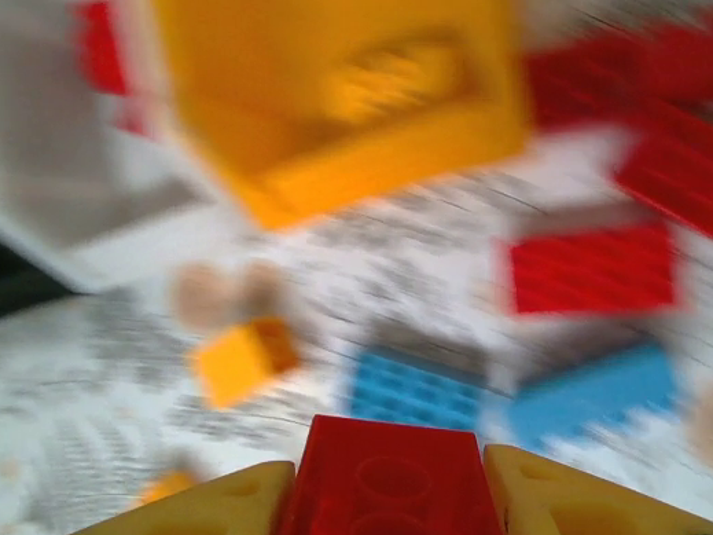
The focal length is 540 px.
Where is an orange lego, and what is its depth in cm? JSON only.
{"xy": [340, 74], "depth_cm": 23.3}
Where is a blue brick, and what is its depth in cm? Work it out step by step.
Location: (596, 392)
Edge pixels: (512, 427), (672, 371)
Size in pixels = √((672 − 512)² + (427 − 371)²) = 170 px
Physical size ≈ 5.9 cm
Distance = focal length × physical size ÷ size in pixels = 540 × 5.9 ÷ 170 = 18.7 cm
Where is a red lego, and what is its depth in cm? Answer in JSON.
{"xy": [389, 523], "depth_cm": 7.4}
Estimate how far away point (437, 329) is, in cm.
24.5
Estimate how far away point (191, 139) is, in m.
0.201
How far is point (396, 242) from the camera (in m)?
0.252
